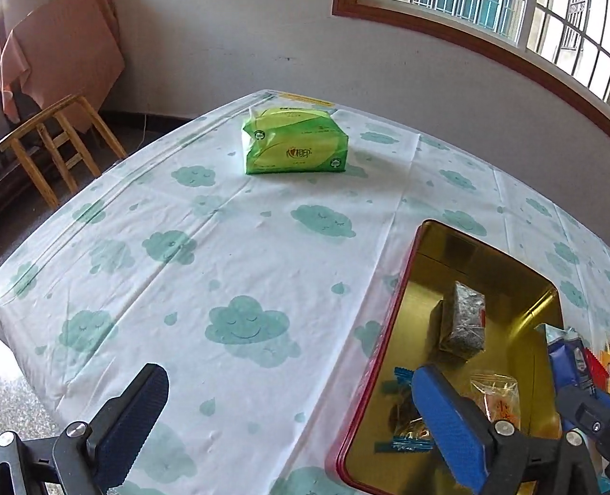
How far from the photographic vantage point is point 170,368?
0.636 ft

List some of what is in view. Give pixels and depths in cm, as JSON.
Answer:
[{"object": "table", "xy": [244, 264], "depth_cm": 27.0}]

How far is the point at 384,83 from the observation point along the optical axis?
1.060m

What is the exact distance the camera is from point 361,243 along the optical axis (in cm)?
30.2

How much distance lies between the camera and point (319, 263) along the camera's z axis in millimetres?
279

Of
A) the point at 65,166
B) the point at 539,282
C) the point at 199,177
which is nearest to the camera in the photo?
the point at 539,282

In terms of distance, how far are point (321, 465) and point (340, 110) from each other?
24.16 inches

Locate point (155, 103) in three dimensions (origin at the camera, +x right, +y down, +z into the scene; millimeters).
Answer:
(-991, -1019, 1649)

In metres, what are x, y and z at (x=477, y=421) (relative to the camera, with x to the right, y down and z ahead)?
(0.052, 0.049, 0.064)

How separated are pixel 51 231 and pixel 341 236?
375 millimetres

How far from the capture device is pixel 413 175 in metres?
0.415

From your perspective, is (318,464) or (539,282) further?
(539,282)

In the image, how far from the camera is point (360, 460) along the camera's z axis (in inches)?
6.28

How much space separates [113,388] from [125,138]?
215.0 cm

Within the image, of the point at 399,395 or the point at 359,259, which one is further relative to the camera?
the point at 359,259

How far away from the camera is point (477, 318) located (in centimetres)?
21.7

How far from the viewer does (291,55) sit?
1.147 m

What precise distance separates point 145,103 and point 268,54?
1.073 m
